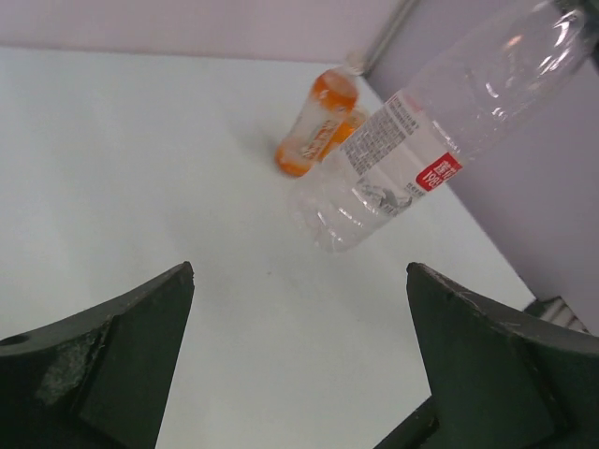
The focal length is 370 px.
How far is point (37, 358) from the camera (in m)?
0.062
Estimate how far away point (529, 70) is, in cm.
17.9
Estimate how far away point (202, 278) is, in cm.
45.6
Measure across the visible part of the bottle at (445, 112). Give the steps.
Real size ≈ 5.8 cm
Endpoints: (415, 77), (480, 153)
Apparent size = sqrt((480 - 415)^2 + (153 - 77)^2) = 100 px
